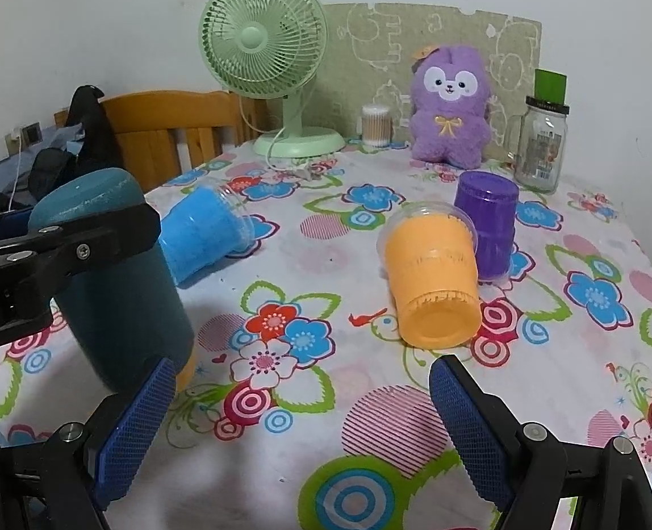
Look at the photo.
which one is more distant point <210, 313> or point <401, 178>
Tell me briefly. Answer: Farther: point <401, 178>
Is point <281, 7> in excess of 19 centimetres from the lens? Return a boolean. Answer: True
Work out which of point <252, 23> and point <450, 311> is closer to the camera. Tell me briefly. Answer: Point <450, 311>, it seems.
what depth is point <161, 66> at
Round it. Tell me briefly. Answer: About 74 centimetres.
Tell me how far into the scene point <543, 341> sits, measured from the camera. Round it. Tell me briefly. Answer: Around 22 centimetres.
